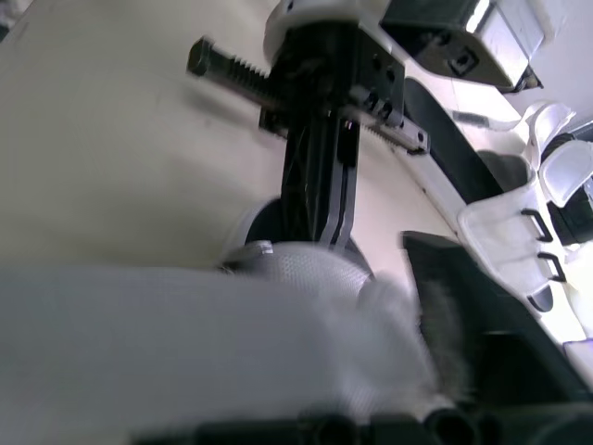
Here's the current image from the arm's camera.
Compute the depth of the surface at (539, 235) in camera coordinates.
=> 11.6 in
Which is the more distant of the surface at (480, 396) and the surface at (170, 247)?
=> The surface at (170, 247)
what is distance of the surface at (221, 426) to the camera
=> 2.4 in
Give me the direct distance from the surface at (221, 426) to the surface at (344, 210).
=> 3.4 in
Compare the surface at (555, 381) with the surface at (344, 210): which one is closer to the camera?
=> The surface at (555, 381)
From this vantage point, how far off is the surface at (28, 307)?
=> 3.3 in
